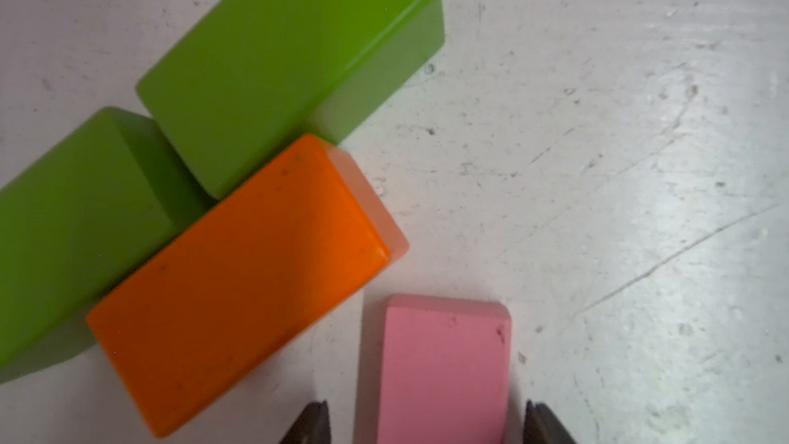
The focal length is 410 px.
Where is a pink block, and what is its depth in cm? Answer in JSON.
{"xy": [442, 361], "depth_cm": 9.1}
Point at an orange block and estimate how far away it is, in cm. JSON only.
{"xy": [239, 278], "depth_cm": 8.1}
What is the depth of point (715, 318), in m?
0.099
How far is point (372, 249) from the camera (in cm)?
7.9
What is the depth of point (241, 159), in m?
0.081
